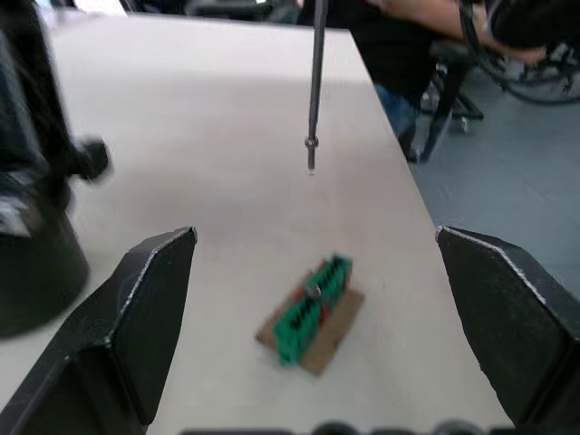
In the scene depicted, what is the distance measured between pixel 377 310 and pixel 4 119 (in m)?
0.135

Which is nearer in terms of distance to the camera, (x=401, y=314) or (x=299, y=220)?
(x=401, y=314)

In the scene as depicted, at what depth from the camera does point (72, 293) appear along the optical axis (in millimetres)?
135

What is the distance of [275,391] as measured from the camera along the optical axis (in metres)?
0.118

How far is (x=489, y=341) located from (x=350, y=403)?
0.059 m

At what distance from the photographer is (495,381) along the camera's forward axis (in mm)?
74

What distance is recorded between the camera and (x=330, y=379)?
12.2 centimetres

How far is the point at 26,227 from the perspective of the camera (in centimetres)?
8.3

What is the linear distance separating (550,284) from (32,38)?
121 mm

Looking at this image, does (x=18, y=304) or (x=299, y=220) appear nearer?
(x=18, y=304)

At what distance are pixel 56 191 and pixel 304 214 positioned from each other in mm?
120

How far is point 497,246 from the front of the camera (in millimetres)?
75

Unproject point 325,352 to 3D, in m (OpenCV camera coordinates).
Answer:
(0.013, 0.049, 0.129)

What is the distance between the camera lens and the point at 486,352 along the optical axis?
77mm

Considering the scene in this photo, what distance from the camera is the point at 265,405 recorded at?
0.114m

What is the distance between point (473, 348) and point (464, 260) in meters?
0.020

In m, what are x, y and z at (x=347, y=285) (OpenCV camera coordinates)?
(0.024, 0.029, 0.152)

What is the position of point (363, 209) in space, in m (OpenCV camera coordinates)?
(0.041, -0.004, 0.199)

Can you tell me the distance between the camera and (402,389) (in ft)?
0.395

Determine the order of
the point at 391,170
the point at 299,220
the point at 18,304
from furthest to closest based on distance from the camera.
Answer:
the point at 391,170 → the point at 299,220 → the point at 18,304

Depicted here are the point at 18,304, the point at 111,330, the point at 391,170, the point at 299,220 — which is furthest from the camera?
the point at 391,170

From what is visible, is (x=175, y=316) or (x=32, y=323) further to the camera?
(x=32, y=323)
